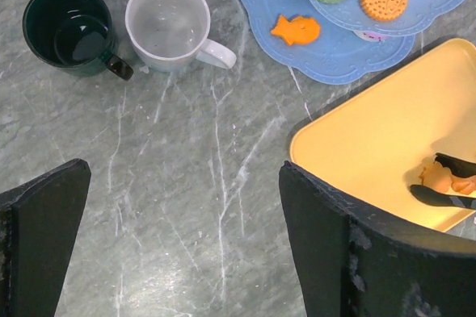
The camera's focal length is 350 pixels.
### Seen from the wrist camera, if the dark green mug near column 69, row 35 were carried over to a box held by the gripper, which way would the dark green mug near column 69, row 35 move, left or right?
right

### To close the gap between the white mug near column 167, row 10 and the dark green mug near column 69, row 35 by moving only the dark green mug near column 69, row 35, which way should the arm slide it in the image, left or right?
right

